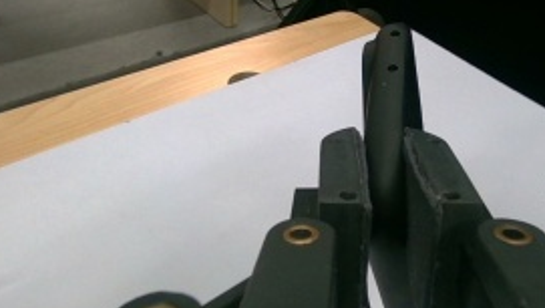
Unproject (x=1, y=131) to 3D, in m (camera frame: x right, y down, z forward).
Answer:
(-0.244, -0.021, 0.433)

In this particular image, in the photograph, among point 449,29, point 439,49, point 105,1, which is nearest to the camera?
point 439,49

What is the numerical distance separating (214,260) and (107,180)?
0.117 m

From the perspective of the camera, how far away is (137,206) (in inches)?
13.97

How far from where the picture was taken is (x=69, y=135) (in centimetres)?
43.6

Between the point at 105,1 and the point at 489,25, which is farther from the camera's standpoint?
the point at 105,1

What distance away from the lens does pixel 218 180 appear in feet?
1.242

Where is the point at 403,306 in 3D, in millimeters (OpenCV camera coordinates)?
(30, 35, 96)

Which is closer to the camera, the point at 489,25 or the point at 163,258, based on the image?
the point at 163,258

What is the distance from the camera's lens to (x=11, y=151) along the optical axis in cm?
41.6

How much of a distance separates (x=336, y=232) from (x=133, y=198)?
308 millimetres

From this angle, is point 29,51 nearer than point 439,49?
No

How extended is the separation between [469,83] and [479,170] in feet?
0.502

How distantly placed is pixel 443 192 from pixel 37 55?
5.681ft

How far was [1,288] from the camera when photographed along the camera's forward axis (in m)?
0.305

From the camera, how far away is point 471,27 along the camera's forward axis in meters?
1.178

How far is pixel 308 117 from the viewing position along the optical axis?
1.453 ft

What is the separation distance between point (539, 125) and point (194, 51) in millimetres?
1396

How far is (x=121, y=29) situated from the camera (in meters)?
1.728

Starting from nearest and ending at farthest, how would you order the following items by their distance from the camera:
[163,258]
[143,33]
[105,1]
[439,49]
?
[163,258] → [439,49] → [143,33] → [105,1]

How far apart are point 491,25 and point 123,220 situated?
112.8 cm

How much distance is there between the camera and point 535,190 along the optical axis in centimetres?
38.5

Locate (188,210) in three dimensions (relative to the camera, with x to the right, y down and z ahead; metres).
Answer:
(-0.064, 0.044, 0.355)
